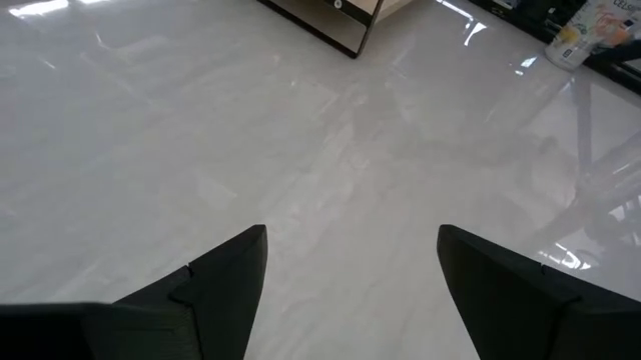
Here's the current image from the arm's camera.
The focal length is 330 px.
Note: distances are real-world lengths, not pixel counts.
Prompt: How far is point (211, 319) away from point (325, 26)? Roughly is fine.
Response: About 32 cm, straight-line.

Prompt: What is the distance between the camera and point (114, 287)? Roughly is fine.
Response: Maybe 14 cm.

Prompt: Report the depth value at point (411, 52). Roughly is fine.
Response: Roughly 38 cm.

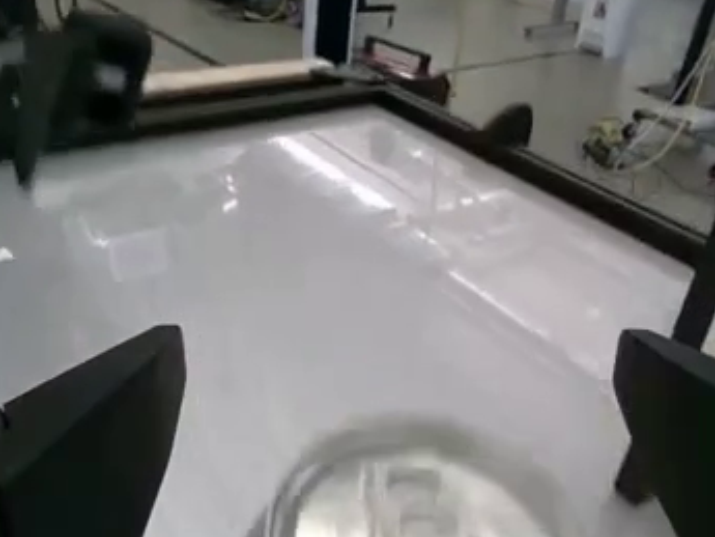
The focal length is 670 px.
Prompt: How far is point (544, 88) away from point (577, 496)? Roughly is fine.
Response: About 360 cm, straight-line.

Prompt: What is the distance between the camera and point (19, 239)? Roughly is fine.
Response: Maybe 40 cm.

Prompt: Report the depth value at point (544, 88). Roughly is fine.
Response: Roughly 360 cm.

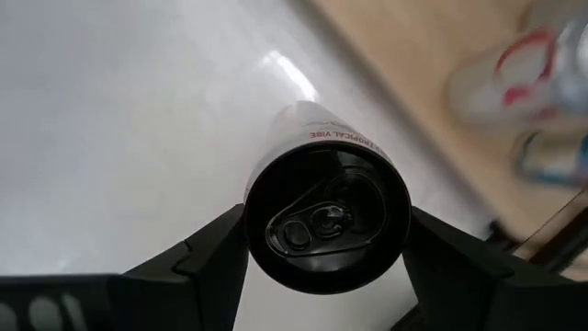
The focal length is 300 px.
Prompt: How far is point (531, 244) away from point (149, 254)? Roughly is fine.
Response: About 40 cm, straight-line.

Prompt: What is the distance between the camera and point (205, 98)? Roughly is fine.
Response: Maybe 31 cm.

Prompt: Report the depth value at point (539, 21). Roughly is fine.
Response: Roughly 26 cm.

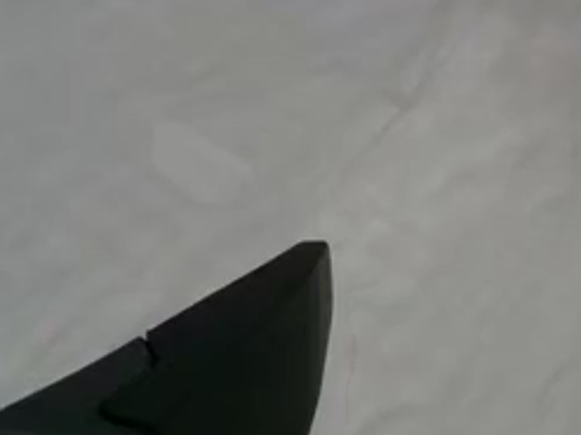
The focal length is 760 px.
Prompt: How far is point (433, 128) away from point (511, 311)? Roughly is fine.
Response: About 6 cm, straight-line.

Prompt: What is the distance between the camera and point (363, 29)? Roughly is fine.
Response: Maybe 22 cm.

Prompt: Report the depth value at point (408, 19). Roughly is fine.
Response: Roughly 23 cm.

